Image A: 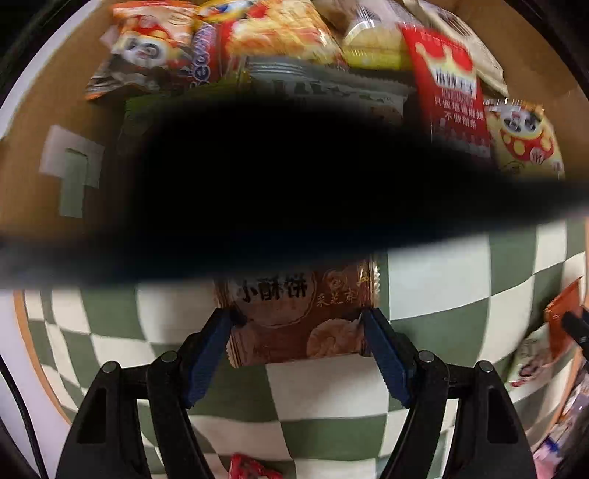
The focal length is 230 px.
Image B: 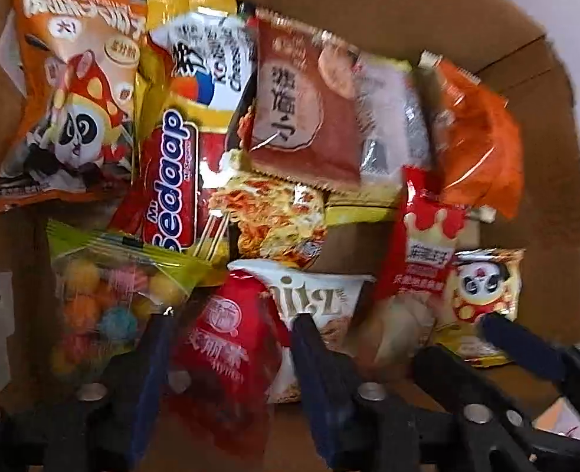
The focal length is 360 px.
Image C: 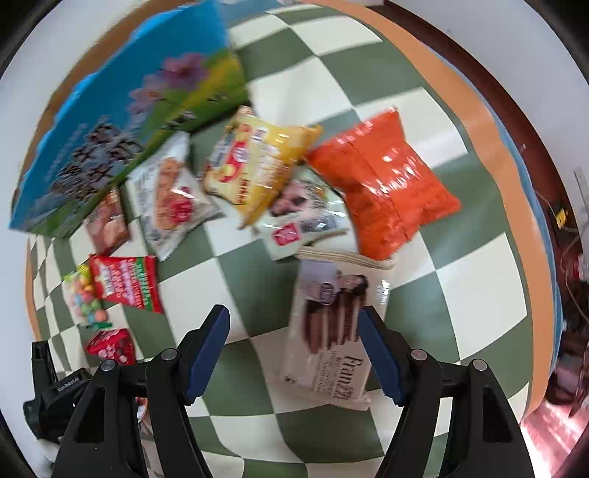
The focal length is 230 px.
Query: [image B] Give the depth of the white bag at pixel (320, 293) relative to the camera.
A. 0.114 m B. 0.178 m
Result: B. 0.178 m
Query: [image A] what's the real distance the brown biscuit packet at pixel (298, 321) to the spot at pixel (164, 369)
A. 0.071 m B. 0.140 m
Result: A. 0.071 m
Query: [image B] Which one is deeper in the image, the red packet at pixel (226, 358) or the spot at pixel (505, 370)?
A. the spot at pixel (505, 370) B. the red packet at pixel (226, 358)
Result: A. the spot at pixel (505, 370)
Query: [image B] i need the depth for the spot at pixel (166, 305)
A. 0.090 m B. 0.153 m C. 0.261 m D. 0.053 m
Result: B. 0.153 m
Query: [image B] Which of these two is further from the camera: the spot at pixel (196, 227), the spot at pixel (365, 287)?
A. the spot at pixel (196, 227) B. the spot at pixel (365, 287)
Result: B. the spot at pixel (365, 287)
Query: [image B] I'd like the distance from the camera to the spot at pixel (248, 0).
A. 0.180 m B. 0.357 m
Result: A. 0.180 m
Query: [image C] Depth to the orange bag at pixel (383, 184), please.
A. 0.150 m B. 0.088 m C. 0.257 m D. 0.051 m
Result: A. 0.150 m
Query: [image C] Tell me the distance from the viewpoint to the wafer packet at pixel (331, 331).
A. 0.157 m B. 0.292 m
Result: A. 0.157 m
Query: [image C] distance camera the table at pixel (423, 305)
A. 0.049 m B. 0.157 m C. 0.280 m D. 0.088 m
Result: B. 0.157 m
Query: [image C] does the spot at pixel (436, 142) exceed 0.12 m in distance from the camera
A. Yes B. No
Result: A. Yes
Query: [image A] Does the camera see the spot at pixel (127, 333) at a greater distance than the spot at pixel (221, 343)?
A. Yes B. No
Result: A. Yes
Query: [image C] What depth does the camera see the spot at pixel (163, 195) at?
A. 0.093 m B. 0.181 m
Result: B. 0.181 m
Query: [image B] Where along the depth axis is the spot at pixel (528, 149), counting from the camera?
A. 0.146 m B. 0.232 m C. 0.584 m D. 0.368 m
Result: B. 0.232 m
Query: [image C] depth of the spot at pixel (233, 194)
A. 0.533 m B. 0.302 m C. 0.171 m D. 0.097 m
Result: C. 0.171 m
